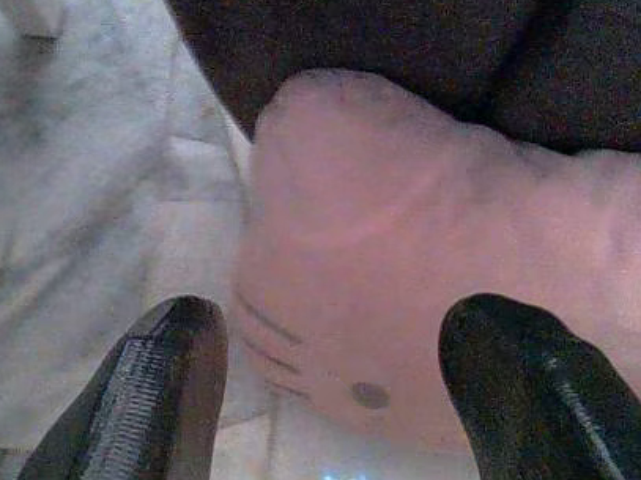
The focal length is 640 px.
Q1. Guess how far the pale pink pillow seen at (x=495, y=280) is from the lens.
A1. Approx. 410 millimeters.

Q2. Give me the range from the camera to the surface at (x=14, y=225).
A2. Approx. 708 millimeters.

Q3. Depth to the surface at (x=76, y=178), please.
A3. Approx. 724 millimeters.

Q4. Depth estimate for the surface at (x=74, y=277), please.
A4. Approx. 688 millimeters.

